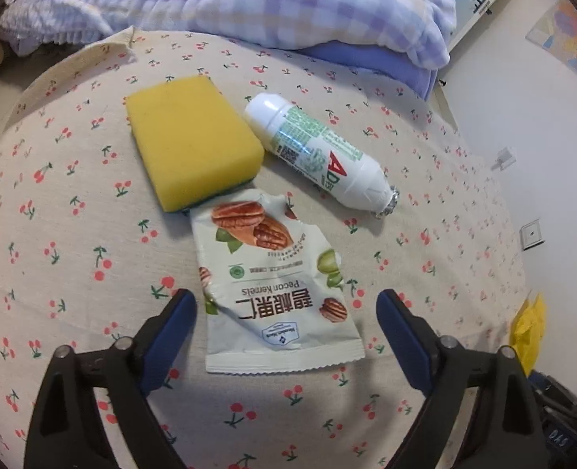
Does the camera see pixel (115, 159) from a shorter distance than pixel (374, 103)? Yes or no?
Yes
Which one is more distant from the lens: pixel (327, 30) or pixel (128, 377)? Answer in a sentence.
In this photo, of pixel (327, 30) and pixel (128, 377), the more distant one is pixel (327, 30).
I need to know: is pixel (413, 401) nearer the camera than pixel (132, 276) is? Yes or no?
No
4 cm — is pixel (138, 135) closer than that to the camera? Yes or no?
No
